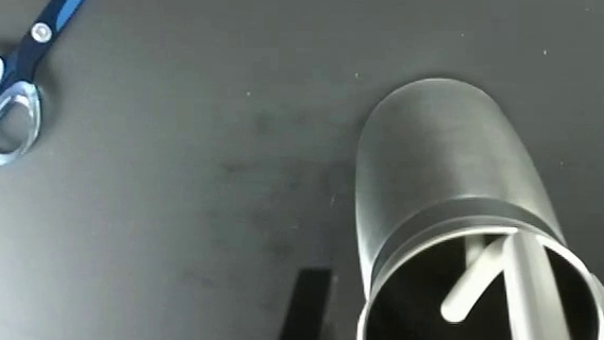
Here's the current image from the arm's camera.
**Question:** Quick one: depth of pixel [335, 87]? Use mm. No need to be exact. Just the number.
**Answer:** 470

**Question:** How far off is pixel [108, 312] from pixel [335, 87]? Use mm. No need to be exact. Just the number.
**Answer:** 213

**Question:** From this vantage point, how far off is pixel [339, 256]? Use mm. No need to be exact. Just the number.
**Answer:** 502

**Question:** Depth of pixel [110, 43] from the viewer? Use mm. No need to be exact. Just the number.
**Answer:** 475

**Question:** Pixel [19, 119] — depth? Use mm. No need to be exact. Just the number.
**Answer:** 492

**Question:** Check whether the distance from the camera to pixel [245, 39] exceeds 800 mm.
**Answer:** no

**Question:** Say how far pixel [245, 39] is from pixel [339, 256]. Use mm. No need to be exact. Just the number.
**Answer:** 148

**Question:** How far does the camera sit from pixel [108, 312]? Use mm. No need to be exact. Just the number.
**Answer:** 528

